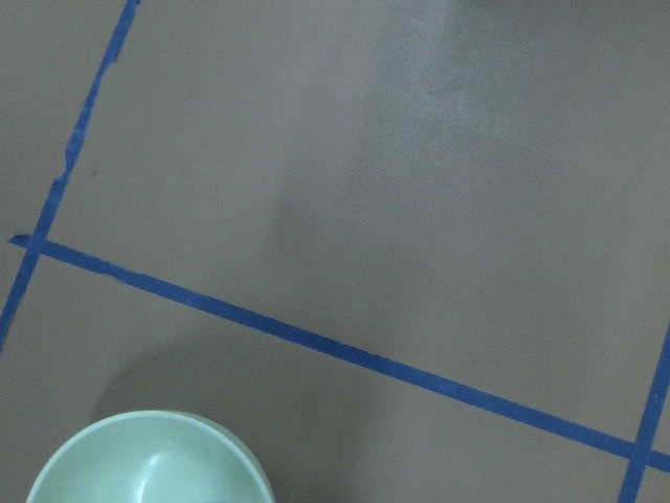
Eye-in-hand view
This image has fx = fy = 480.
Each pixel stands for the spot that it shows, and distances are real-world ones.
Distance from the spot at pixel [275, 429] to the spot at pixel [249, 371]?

Just about 3.9 centimeters.

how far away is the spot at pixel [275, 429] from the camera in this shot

About 29.8 centimeters from the camera.

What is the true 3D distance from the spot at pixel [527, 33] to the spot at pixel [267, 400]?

About 28.9 centimeters apart.

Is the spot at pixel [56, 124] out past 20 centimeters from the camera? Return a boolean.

True

